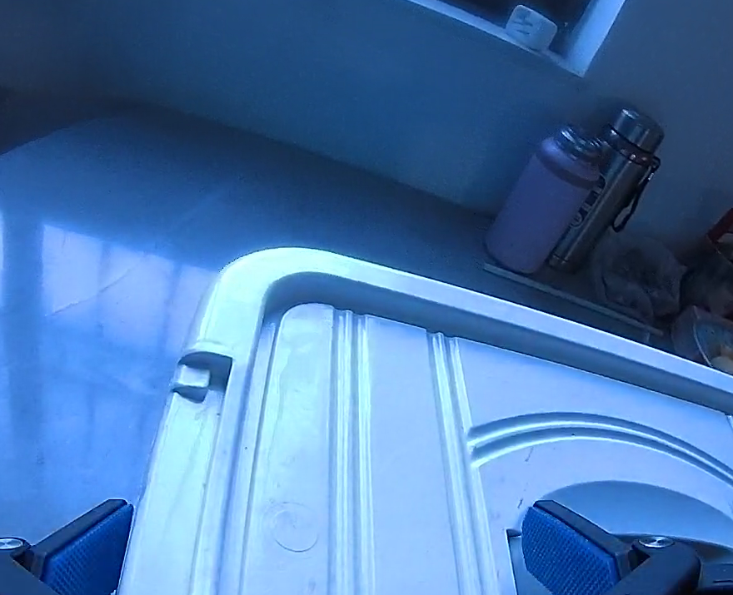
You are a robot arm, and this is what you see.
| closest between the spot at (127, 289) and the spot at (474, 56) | The spot at (127, 289). |
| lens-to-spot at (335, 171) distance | 79.4cm. |
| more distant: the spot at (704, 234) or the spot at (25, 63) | The spot at (704, 234). |
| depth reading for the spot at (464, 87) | 74.1cm. |
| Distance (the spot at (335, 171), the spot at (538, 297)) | 30.0cm. |
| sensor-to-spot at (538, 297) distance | 73.8cm. |
